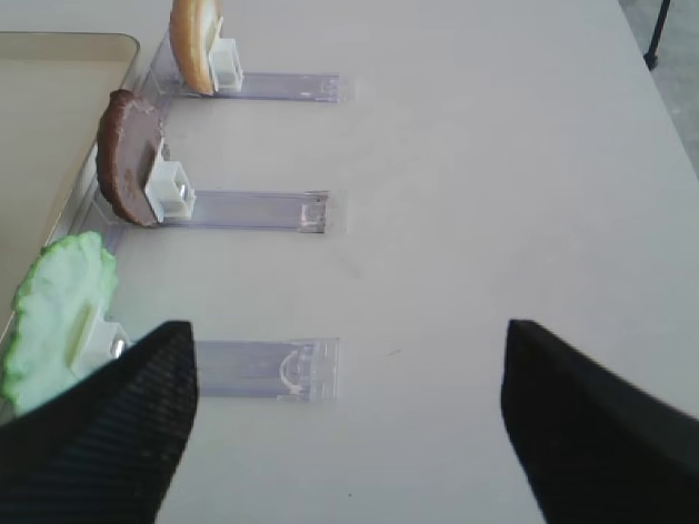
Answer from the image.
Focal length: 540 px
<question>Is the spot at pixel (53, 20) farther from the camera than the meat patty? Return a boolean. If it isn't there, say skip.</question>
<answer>true</answer>
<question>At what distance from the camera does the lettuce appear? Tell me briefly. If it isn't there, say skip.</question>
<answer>Roughly 27 centimeters from the viewpoint.</answer>
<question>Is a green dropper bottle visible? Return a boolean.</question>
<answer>false</answer>
